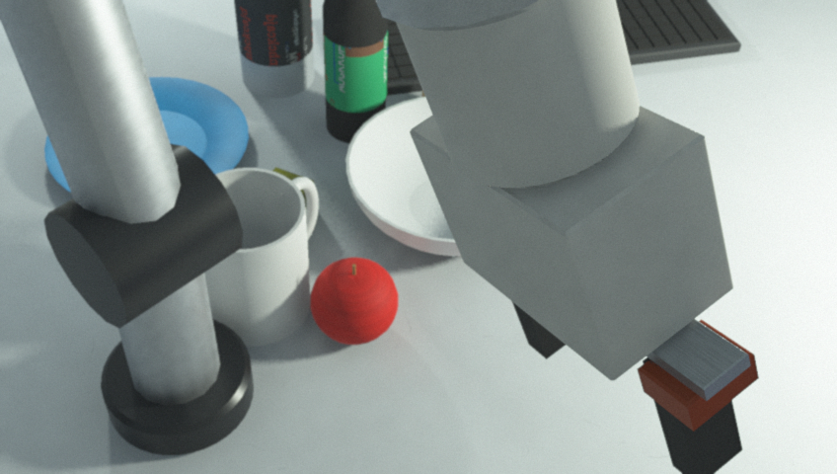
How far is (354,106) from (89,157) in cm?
41.1

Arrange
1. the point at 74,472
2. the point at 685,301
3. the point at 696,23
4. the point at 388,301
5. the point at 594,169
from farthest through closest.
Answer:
the point at 696,23, the point at 388,301, the point at 74,472, the point at 685,301, the point at 594,169

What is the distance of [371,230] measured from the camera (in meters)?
0.913

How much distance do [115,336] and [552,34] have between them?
647mm

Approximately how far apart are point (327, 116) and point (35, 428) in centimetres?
40.5

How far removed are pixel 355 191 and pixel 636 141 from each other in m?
0.596

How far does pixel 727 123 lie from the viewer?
3.409 ft

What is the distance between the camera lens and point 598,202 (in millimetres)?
268

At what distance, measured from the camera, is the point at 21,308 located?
834 mm

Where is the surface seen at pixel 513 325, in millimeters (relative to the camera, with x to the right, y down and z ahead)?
(80, 74, 843)

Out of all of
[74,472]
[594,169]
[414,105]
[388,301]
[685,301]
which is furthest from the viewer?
[414,105]

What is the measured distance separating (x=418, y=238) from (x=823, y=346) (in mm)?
350

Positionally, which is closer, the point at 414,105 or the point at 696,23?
the point at 414,105

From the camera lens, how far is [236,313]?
787 mm

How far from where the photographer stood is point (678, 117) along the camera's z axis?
104.4 centimetres

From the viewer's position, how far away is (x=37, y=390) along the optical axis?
2.557ft

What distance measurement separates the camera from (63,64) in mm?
542

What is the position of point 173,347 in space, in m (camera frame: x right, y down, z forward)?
(-0.168, 0.075, 0.687)

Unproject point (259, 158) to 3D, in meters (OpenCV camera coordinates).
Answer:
(-0.154, -0.076, 0.974)

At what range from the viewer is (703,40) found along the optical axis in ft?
3.651

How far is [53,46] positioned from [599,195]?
0.371 m

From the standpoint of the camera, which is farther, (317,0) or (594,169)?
(317,0)
